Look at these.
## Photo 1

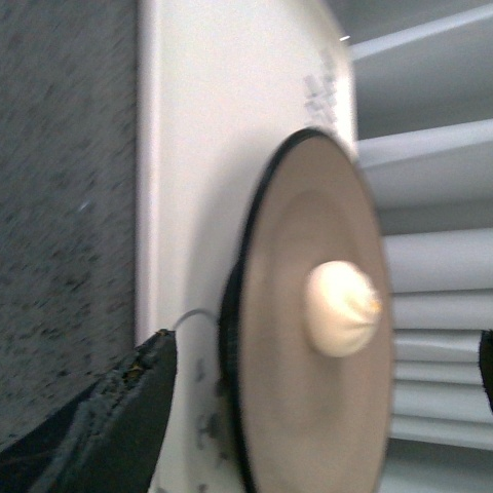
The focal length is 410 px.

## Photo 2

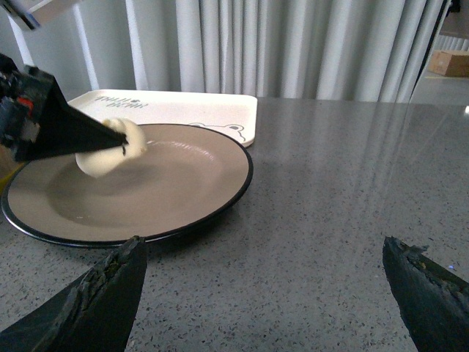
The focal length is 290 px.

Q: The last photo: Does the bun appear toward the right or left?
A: left
